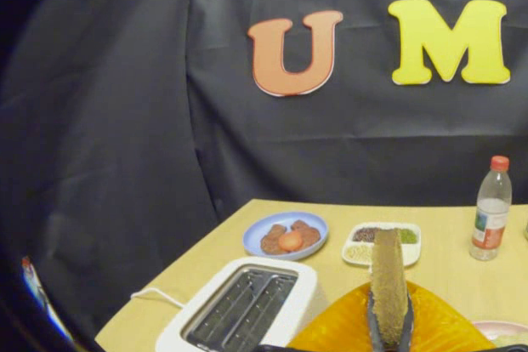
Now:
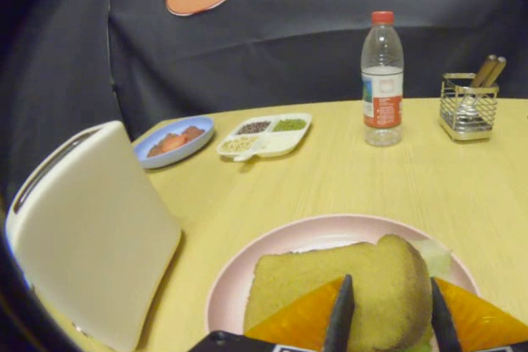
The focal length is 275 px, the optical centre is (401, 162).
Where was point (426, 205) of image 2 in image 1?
[525, 311]
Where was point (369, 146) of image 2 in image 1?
[475, 261]
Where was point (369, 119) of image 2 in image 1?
[478, 242]
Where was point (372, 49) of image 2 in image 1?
[489, 187]
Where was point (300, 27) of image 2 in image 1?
[396, 128]
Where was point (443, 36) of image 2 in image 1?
[522, 141]
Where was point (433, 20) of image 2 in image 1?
[514, 126]
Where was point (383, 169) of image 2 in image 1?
[490, 282]
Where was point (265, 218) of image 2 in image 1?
hidden
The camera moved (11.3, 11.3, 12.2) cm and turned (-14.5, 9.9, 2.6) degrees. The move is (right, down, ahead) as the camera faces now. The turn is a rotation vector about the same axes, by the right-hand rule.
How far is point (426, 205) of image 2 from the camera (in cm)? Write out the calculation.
Same point in image 1: (525, 311)
Lens distortion: too large to triangulate
Depth by eye ~ 31.0 cm
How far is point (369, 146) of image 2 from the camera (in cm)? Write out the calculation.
Same point in image 1: (475, 261)
Lens distortion: too large to triangulate
Depth by eye ~ 44.5 cm
